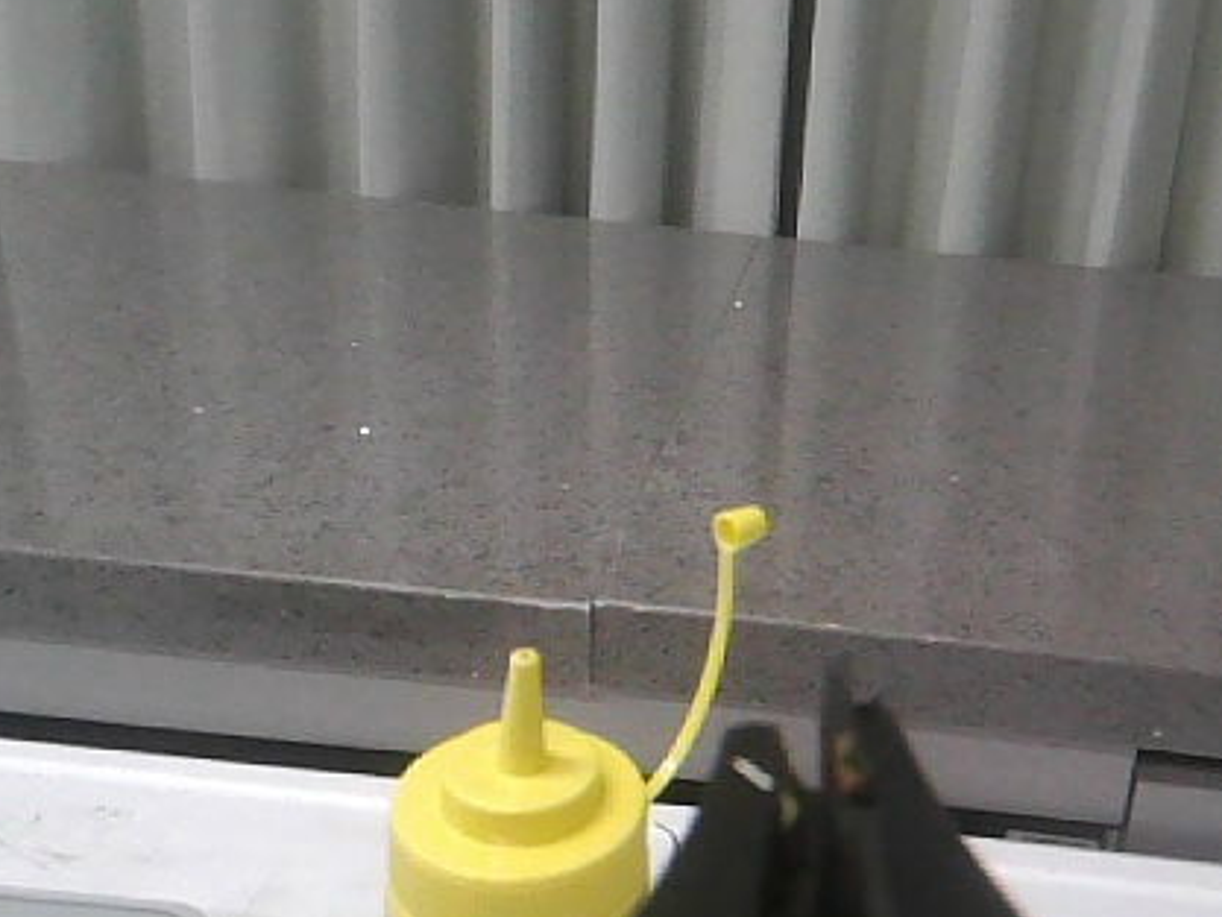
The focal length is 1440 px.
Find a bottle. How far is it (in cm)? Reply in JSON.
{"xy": [520, 818], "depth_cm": 32.8}
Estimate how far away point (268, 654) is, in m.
0.591
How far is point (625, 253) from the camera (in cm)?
108.0
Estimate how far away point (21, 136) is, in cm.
119.4
